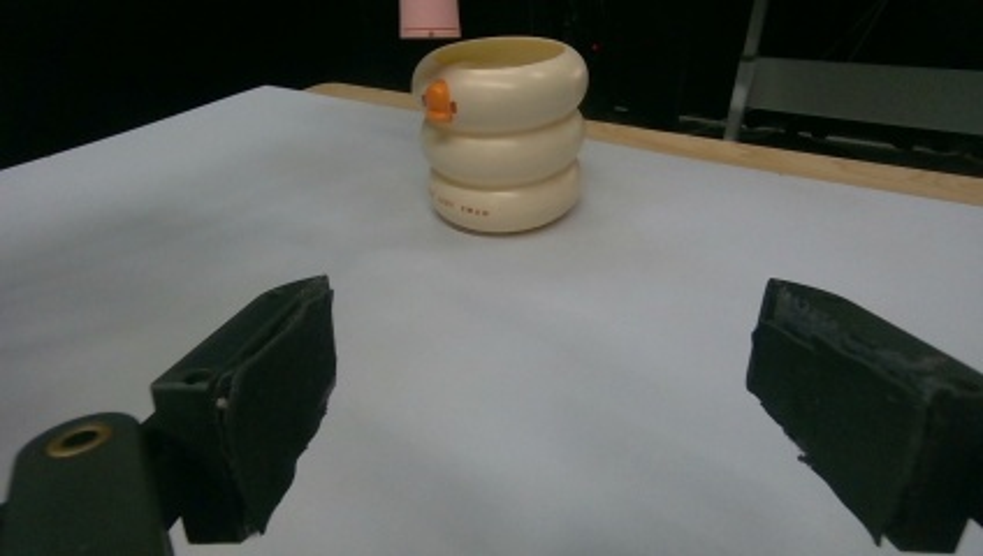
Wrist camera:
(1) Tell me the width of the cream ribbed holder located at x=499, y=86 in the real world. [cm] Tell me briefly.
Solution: Around 9.6 cm, I'd say.
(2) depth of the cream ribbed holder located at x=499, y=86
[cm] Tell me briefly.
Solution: 26.1 cm, roughly.
